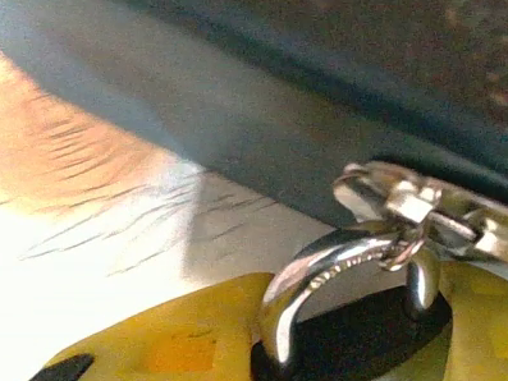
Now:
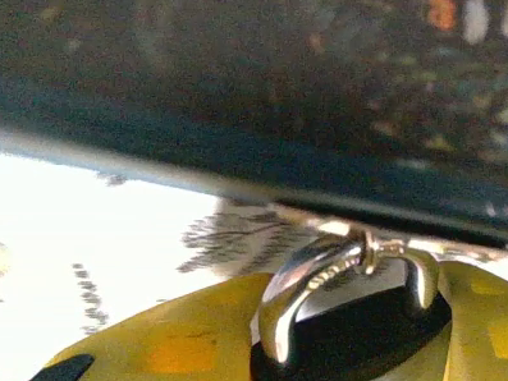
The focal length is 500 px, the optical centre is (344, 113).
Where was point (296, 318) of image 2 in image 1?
moved
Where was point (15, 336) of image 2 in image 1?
out of view
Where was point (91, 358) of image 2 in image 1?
on the gripper
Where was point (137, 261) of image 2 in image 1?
out of view
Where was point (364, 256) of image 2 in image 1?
moved
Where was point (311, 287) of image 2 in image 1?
moved
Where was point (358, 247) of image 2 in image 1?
moved
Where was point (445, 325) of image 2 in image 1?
on the gripper
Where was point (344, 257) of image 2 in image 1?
moved
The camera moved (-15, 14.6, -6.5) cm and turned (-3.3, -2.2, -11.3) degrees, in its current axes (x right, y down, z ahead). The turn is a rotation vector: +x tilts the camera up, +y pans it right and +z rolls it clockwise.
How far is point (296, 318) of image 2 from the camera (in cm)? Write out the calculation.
Same point in image 1: it moved, so can't triangulate
Depth ≈ 7.4 cm
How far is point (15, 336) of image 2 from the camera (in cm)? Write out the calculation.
Same point in image 1: out of view, so can't triangulate
Depth ≈ 9.1 cm
